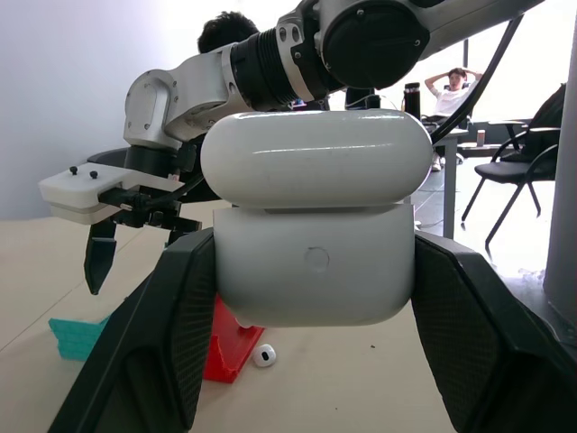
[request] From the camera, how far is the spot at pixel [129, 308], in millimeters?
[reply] Somewhere near 65 mm.
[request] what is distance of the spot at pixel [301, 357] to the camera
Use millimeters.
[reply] Looks like 311 mm.
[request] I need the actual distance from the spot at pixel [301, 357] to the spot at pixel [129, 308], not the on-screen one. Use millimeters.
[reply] Best guess: 271 mm.
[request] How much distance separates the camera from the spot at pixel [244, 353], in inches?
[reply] The camera is 12.2 in from the spot at pixel [244, 353].
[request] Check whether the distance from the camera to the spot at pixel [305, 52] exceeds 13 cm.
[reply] Yes
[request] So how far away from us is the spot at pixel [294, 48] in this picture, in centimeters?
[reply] About 25.2 cm.
